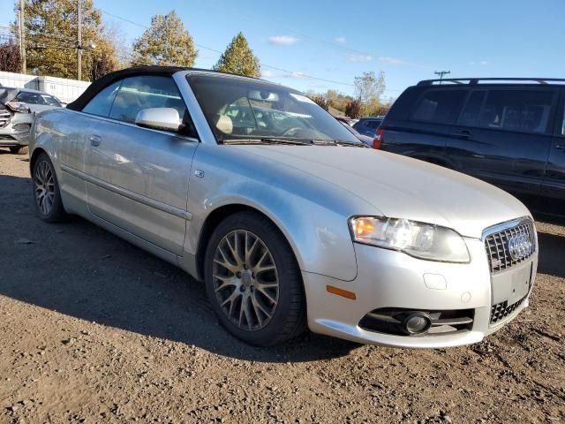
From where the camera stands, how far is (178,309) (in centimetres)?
320

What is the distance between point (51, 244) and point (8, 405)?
7.79ft

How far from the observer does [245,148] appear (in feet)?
9.87

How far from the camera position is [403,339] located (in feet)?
7.87

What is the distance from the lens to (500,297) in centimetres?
253

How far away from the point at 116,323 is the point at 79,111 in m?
2.41

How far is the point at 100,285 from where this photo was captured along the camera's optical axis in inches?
136

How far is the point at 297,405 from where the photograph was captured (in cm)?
228

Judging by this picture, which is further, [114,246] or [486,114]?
[486,114]

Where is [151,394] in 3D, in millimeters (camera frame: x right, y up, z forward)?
(-632, -879, 2271)

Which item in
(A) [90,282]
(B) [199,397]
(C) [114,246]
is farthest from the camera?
(C) [114,246]

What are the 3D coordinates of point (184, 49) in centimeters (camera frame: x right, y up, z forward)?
(-958, 1585, 4581)

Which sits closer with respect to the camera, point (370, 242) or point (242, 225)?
point (370, 242)

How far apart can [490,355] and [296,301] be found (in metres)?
1.34

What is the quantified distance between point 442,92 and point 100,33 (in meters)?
43.3

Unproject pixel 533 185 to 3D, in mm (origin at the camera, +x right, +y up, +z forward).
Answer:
(2805, 301, 5258)

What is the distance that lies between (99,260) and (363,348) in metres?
2.34

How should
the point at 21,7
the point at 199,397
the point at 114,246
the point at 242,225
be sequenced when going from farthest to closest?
the point at 21,7
the point at 114,246
the point at 242,225
the point at 199,397

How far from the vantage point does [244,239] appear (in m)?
2.80

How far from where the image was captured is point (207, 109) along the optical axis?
3283 mm

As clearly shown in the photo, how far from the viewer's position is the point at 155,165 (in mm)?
3283

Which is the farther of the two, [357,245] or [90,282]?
[90,282]

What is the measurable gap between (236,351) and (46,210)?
3.13m
